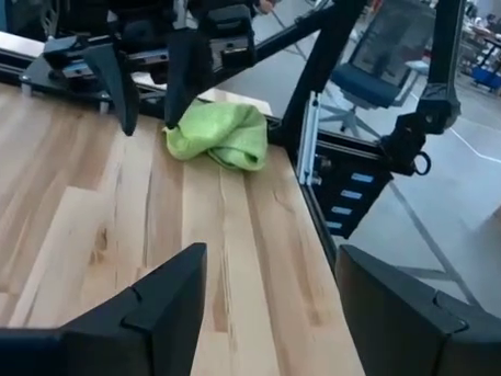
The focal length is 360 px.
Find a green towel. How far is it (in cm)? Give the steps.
Pixel: (223, 127)
Endpoints: (213, 159), (221, 103)
Size in the image = √((221 − 213)² + (159 − 103)²) = 57 px
Real size ≈ 8.2 cm
Depth = focal length × real size / size in the image = 360 × 8.2 / 57 = 51.8 cm
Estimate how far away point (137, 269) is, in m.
0.334
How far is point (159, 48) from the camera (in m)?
0.303
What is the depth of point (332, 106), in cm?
275.1
